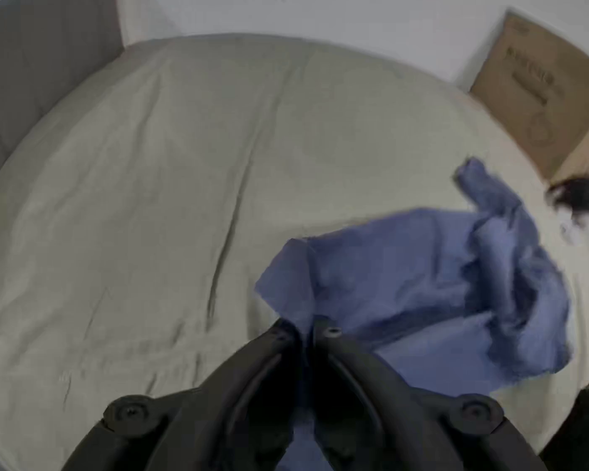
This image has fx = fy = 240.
how far is it point (109, 169) to point (412, 304)
Answer in inches. Roughly is fine. Answer: 16
How much farther into the scene does point (472, 145) lie than point (237, 146)? Answer in inches. Roughly is fine. Answer: 6
What's farther from the viewpoint: point (412, 304) or point (211, 183)? Answer: point (211, 183)
Point (109, 169) or point (150, 273): which one is farther away from the camera? Answer: point (109, 169)
please estimate depth for point (137, 336)
Answer in inches. Roughly is fine. Answer: 6
